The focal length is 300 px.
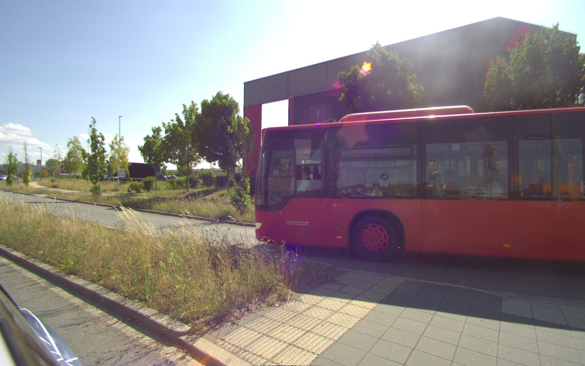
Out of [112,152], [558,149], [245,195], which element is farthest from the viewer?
[112,152]

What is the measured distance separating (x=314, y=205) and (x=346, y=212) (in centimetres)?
67

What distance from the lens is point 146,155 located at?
2983cm

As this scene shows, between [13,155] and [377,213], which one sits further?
[13,155]

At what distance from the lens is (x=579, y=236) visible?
4988 millimetres

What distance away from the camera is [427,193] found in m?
6.44

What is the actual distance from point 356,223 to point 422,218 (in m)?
1.50

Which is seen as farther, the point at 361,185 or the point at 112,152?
the point at 112,152

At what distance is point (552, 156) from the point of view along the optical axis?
7.07 metres

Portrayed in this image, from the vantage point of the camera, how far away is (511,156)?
664 cm

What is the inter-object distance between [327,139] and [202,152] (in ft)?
62.5

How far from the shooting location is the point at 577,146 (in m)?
6.83

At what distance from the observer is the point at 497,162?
24.1 ft

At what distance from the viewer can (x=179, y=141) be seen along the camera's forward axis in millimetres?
26497

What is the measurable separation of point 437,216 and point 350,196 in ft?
5.27

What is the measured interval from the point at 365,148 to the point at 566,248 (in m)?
3.63

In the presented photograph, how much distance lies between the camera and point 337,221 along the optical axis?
6116 mm

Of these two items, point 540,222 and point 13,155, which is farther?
point 13,155

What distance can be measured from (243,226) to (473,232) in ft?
28.2

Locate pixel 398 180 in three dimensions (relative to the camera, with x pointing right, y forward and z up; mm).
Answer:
(2191, 6022, 35)

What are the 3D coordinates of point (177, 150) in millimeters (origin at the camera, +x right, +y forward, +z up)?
(-9780, 26966, 2701)

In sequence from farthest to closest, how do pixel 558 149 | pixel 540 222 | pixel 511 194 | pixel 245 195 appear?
pixel 245 195 > pixel 558 149 > pixel 511 194 > pixel 540 222

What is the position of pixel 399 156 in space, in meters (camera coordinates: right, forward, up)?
(2.99, 8.13, 0.66)
